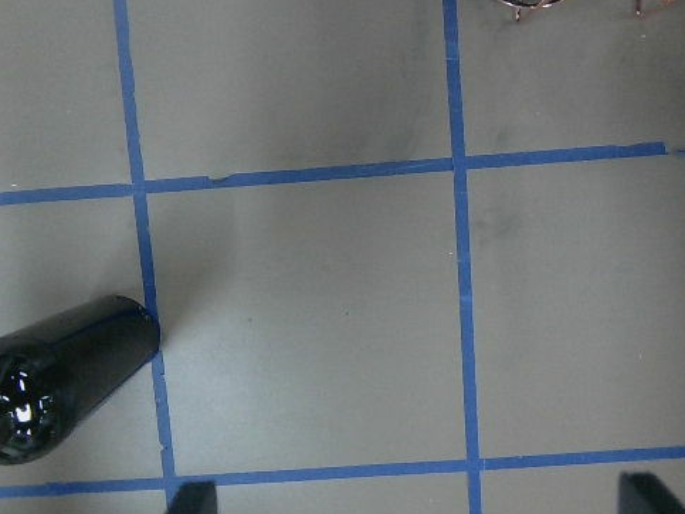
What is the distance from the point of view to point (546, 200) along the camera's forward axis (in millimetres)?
487

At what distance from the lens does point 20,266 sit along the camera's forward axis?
522 millimetres

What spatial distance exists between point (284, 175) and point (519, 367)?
23.5 centimetres

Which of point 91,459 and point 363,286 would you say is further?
point 91,459

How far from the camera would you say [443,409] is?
1.696 ft

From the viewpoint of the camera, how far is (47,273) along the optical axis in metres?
0.522

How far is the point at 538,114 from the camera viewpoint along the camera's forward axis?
1.568 feet

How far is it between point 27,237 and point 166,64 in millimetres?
173

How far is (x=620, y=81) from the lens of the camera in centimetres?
47.1

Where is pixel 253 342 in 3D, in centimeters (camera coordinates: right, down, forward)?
(-7.0, 6.7, 51.9)

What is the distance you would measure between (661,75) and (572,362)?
225mm

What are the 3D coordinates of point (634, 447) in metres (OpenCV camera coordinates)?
(0.231, 0.151, 0.511)

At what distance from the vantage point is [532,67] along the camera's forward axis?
473 mm

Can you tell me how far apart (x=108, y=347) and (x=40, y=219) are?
0.141 meters

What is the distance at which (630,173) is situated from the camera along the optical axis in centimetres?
48.0

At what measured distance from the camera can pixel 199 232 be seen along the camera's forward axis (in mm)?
508

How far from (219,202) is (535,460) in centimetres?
32.1

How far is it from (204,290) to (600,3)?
0.364 m

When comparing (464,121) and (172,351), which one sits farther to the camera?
(172,351)

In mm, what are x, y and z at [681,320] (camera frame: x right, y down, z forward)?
(260, 49, 494)

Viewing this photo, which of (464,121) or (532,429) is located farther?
(532,429)
